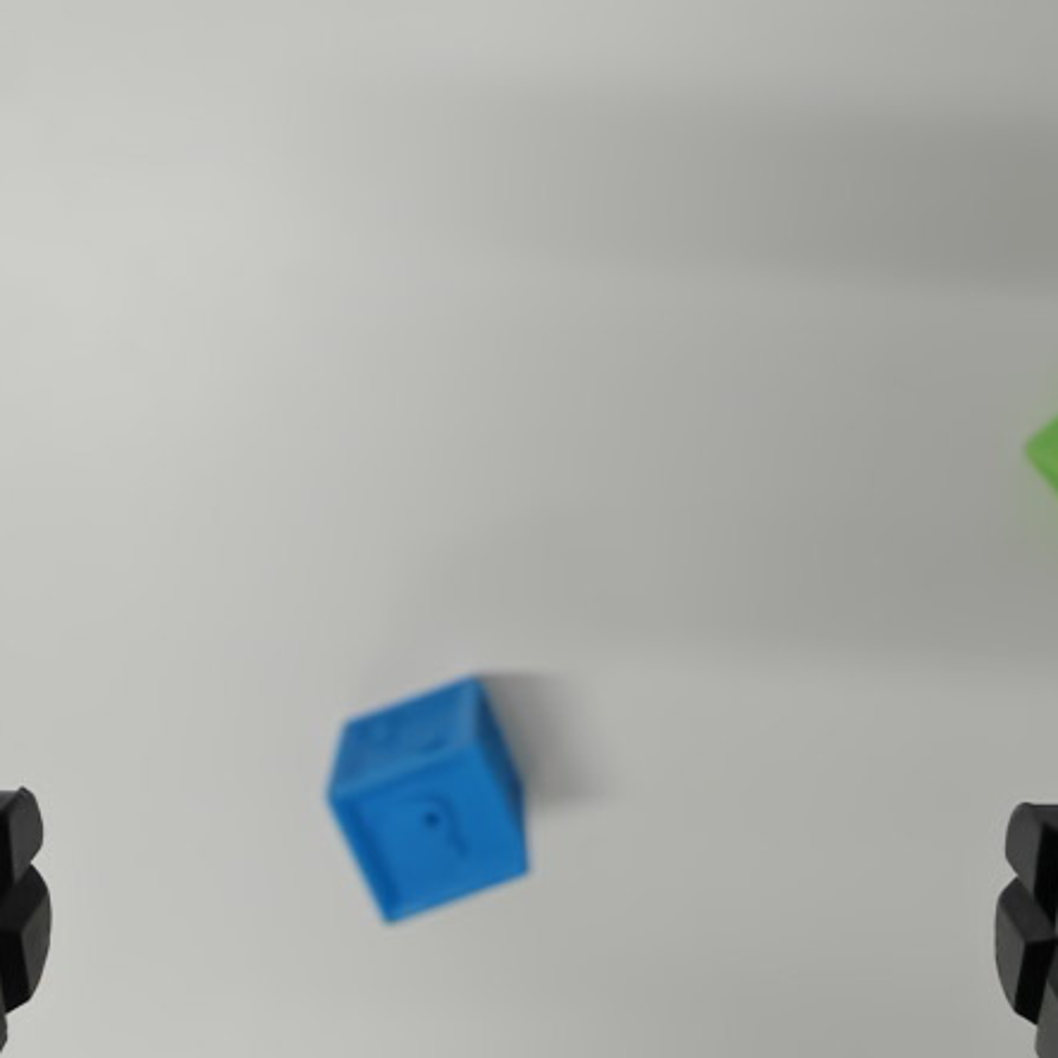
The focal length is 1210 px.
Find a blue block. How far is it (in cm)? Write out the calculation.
Pixel: (426, 798)
Endpoints: (394, 707), (463, 895)
Span in the image = sqrt((463 - 394)^2 + (895 - 707)^2) = 200 px
Physical span ≈ 7.0 cm
Depth = focal length * physical span / span in the image = 1210 * 7.0 / 200 = 42.4 cm
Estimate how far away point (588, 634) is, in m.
0.44
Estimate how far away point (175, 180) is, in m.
0.39
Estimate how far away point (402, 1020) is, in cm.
48.3
